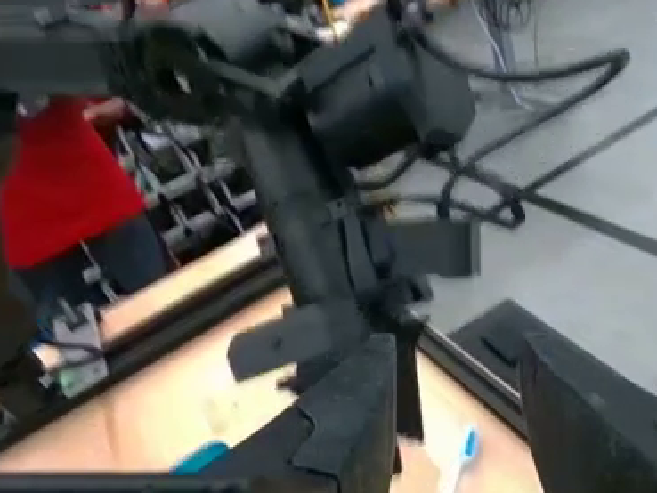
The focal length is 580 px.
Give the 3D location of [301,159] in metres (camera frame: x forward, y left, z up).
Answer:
(0.323, 0.014, 0.048)

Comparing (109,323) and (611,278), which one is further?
(611,278)

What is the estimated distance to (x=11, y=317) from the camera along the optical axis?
0.61 m

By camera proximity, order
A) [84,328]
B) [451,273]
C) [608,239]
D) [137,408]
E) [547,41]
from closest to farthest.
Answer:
[451,273], [137,408], [84,328], [608,239], [547,41]

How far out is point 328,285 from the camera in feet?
1.02

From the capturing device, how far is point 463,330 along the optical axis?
1.08 meters

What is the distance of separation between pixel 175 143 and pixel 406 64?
6.971 ft

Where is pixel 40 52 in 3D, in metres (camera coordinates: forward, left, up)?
(0.353, 0.163, 0.110)

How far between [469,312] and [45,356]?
53.65 inches

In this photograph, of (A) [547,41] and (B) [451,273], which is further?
(A) [547,41]

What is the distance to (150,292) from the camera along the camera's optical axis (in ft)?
2.75

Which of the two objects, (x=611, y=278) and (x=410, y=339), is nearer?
(x=410, y=339)

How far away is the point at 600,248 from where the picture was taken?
1.88 meters

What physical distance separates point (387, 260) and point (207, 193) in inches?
82.68

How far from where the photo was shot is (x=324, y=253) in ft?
1.03

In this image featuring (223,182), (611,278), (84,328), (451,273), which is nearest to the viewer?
(451,273)

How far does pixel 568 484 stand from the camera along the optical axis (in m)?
0.08

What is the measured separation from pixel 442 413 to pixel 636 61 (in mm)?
3235

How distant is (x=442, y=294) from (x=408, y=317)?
5.453 feet

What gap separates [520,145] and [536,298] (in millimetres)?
1139

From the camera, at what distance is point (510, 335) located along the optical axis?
102.0 cm

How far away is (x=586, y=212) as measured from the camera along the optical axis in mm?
2067

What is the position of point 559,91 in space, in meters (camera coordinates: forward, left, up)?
(3.020, -1.255, 0.840)
